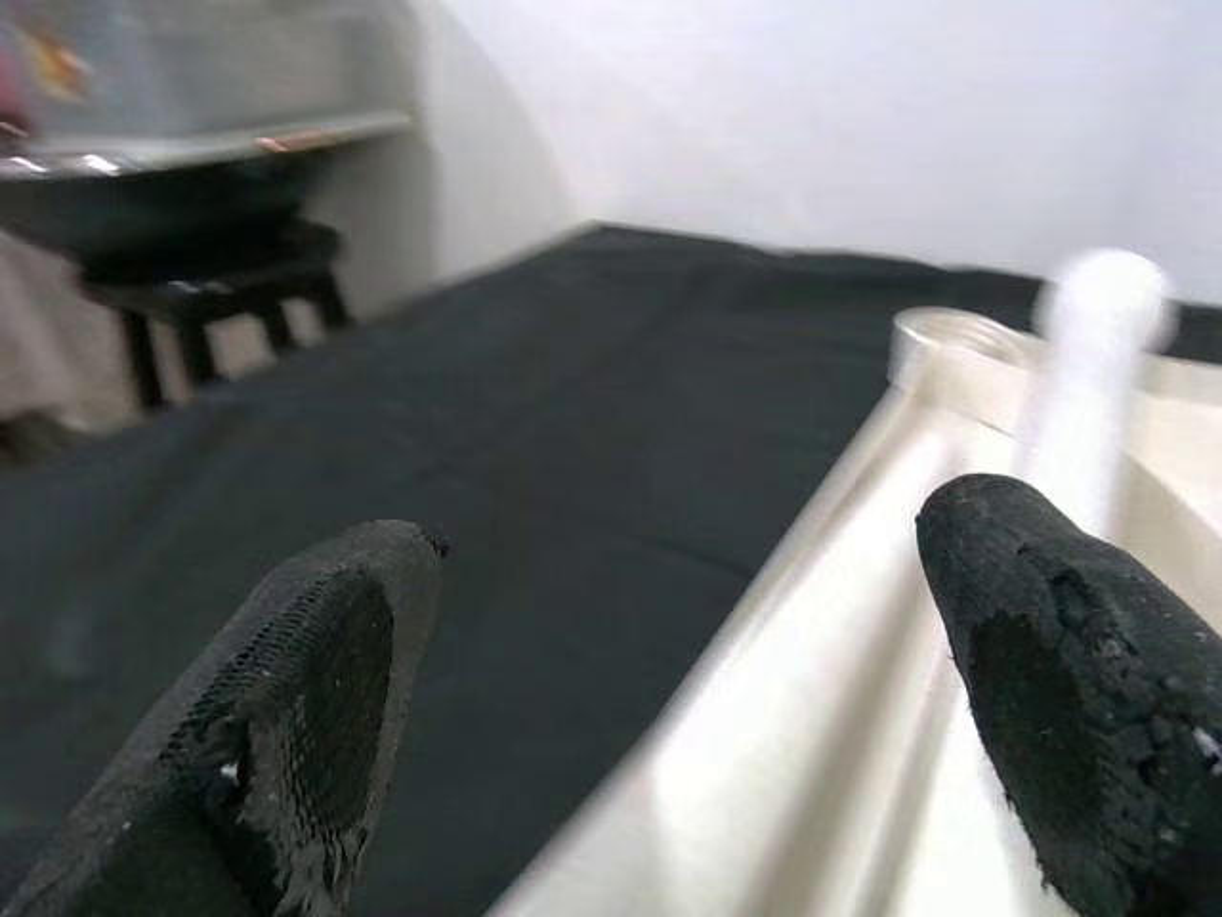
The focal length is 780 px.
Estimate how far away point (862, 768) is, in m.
0.167
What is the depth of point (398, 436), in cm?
38.2
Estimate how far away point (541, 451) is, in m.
0.367
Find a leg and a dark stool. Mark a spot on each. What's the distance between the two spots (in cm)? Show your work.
Leg: pixel (142, 362), depth ≈ 82.6 cm
Dark stool: pixel (210, 281), depth ≈ 76.6 cm
Gap in the image plane ≈ 12.8 cm
Depth gap = 82.6 - 76.6 = 6.0 cm
Distance = √(gap in the image plane² + depth gap²) = √(12.8² + 6.0²) = 14.1 cm
